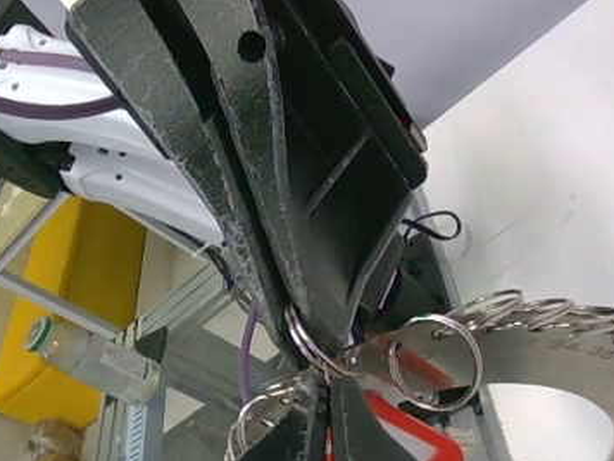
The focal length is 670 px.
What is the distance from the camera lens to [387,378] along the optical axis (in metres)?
0.158

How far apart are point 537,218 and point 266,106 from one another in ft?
1.462

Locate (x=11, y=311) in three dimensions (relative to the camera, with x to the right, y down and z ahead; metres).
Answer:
(-1.329, 0.370, 3.049)

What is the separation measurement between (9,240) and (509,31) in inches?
71.27

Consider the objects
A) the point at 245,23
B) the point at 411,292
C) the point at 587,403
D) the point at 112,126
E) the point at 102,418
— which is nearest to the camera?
the point at 245,23

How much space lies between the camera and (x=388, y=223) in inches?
7.68

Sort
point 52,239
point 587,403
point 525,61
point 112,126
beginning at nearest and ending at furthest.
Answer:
1. point 112,126
2. point 587,403
3. point 525,61
4. point 52,239

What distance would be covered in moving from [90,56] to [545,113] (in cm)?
52.0

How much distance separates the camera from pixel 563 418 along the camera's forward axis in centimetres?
44.7

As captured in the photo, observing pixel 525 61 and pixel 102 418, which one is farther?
pixel 102 418

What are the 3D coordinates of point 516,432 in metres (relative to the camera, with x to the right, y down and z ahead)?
(0.152, 0.146, 0.468)

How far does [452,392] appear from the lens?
184 millimetres

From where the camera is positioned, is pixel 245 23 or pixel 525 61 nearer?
pixel 245 23

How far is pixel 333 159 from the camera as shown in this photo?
195 mm

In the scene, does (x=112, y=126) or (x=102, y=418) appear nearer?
(x=112, y=126)

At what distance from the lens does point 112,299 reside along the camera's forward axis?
294.2 centimetres

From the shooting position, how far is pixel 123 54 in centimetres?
19.3

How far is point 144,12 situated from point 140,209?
364 mm

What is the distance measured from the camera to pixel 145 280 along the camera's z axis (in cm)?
311.8

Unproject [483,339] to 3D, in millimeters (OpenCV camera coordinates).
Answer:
(43, 27, 161)

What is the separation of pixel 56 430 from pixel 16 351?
0.374 meters

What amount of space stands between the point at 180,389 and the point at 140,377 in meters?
0.083

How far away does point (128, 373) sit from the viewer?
84.8cm
